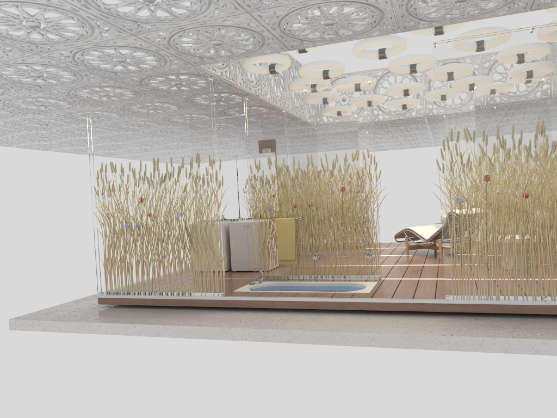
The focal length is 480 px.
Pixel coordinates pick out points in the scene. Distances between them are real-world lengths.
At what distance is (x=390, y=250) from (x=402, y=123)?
11.6 feet

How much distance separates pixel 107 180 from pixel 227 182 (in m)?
2.54

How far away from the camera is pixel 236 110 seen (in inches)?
347

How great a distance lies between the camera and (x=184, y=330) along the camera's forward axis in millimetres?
5118

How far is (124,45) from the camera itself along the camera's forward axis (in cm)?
498

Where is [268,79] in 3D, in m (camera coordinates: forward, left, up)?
(8.36, 0.16, 2.24)

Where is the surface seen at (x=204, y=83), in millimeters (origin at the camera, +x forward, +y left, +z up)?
(5689, 876, 1485)

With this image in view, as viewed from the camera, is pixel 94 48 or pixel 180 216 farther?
pixel 180 216

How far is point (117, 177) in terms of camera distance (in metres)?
6.14

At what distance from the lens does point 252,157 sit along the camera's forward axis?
22.5ft

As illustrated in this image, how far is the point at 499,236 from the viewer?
470 centimetres

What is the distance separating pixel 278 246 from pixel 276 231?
0.21 m

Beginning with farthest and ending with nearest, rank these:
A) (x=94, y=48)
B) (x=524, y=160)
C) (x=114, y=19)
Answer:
(x=94, y=48), (x=524, y=160), (x=114, y=19)

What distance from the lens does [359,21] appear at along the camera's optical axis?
17.0 ft

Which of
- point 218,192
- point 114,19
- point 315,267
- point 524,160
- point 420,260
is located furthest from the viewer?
point 420,260

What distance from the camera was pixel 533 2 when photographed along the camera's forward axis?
446cm

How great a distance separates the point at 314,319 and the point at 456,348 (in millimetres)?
1464

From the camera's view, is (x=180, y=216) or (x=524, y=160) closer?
(x=524, y=160)

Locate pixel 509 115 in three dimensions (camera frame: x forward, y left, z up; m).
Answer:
(4.63, -2.22, 0.90)

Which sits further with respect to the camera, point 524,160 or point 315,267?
point 315,267

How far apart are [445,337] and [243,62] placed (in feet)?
14.6

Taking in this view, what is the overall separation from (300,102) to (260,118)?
623 mm

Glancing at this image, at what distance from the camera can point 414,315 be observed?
4998 millimetres
